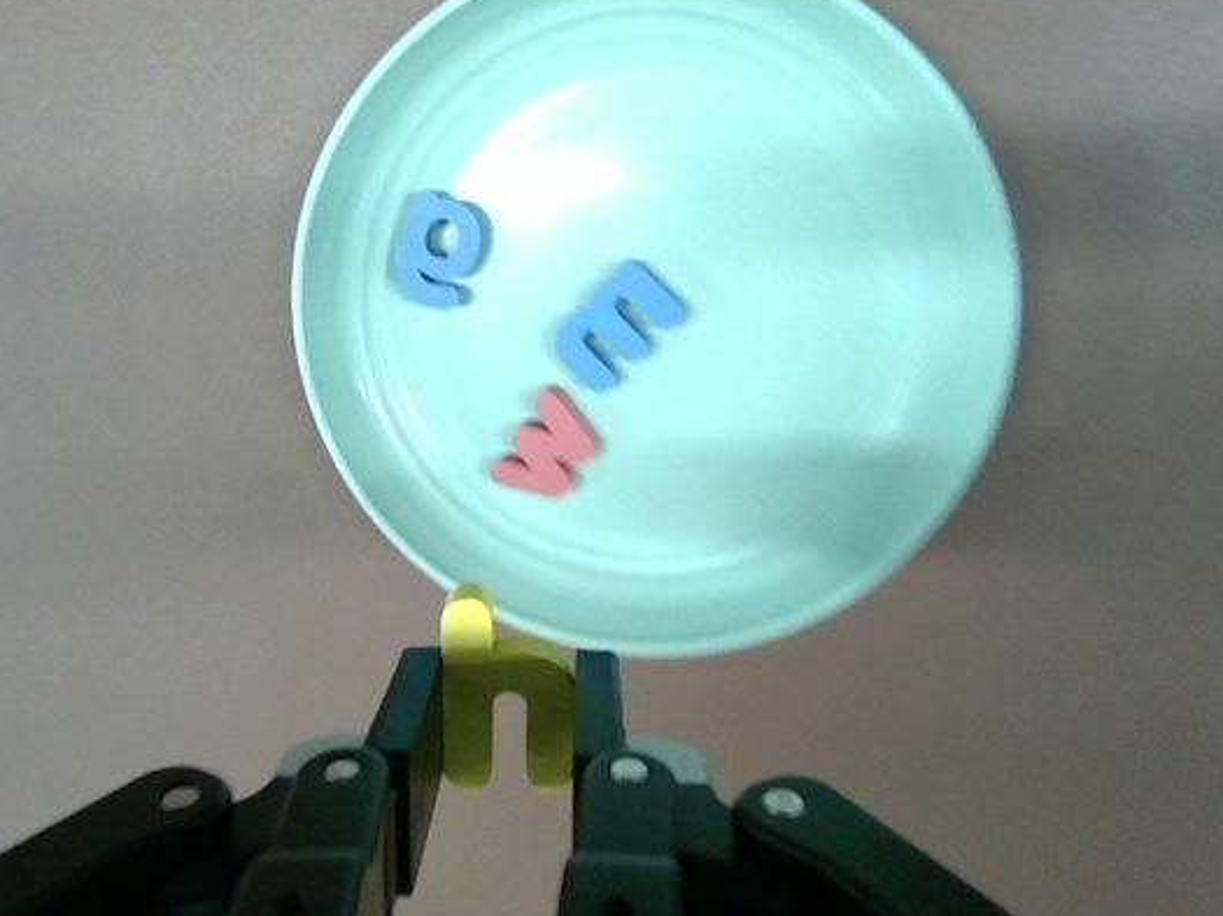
Would the round sky-blue plastic plate at (683,108) be too wide for fingers opened to 17 in?
No
To move the round sky-blue plastic plate at (683,108) onto the spot where the blue letter at (632,294) is, which way and how far in camera left/right, up/down and forward/back? In inches, please. Round it.
Left 1 in, then down 2 in, then forward 1 in
